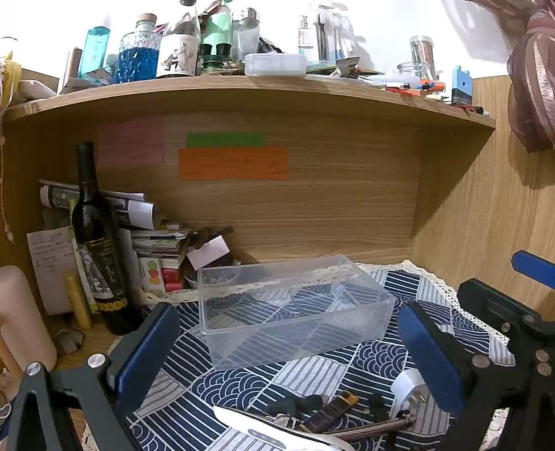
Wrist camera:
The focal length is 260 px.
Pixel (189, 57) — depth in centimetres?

25.8 cm

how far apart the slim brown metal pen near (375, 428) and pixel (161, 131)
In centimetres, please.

55.0 cm

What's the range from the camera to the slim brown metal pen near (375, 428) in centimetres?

19.5 cm

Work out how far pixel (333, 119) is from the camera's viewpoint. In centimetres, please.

48.1 cm

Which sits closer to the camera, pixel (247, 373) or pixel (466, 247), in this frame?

Pixel (247, 373)

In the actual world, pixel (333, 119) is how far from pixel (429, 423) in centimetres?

52.2 cm

